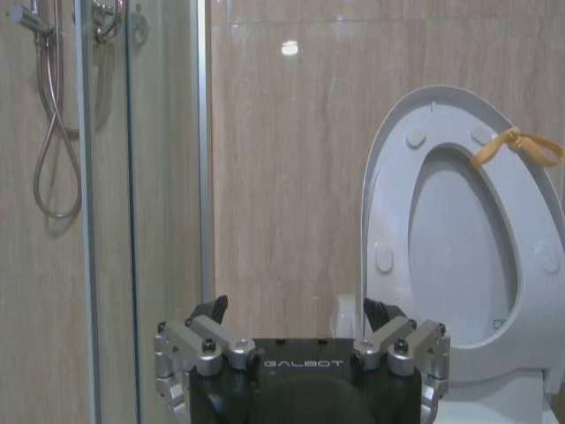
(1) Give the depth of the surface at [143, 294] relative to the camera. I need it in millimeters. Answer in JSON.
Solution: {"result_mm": 548}
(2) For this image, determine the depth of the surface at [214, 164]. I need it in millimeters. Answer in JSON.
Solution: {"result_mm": 875}
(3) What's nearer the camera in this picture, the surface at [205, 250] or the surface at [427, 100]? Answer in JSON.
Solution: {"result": "surface at [427, 100]"}
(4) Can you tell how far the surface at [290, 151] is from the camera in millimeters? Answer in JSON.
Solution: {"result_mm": 867}
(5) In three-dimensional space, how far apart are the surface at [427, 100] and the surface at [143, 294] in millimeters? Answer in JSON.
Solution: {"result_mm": 679}
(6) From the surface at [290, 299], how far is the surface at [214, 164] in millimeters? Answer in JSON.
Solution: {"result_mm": 386}
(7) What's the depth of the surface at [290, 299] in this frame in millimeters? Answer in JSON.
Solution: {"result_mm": 861}
